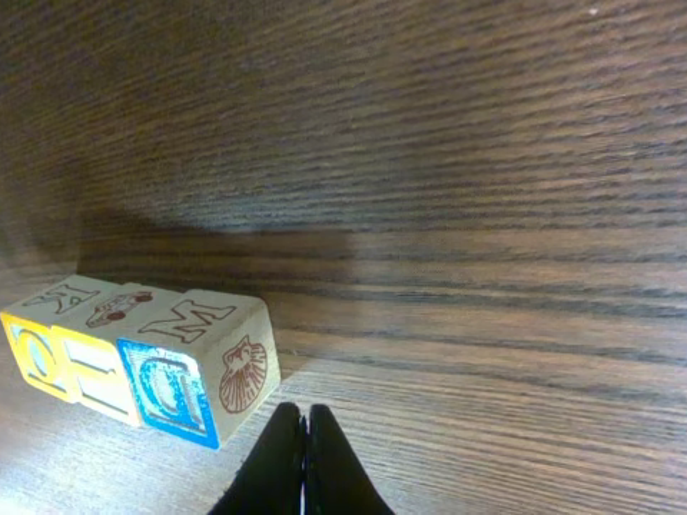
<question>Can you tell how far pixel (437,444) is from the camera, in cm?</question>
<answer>approx. 12.4 centimeters</answer>
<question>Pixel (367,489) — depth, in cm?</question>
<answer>approx. 6.1 centimeters</answer>
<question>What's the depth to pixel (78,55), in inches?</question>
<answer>approx. 5.0 inches</answer>
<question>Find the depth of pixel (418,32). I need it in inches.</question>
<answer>approx. 3.5 inches</answer>
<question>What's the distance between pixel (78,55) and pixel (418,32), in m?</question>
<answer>approx. 0.099 meters</answer>
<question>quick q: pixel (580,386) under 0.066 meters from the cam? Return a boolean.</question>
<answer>false</answer>
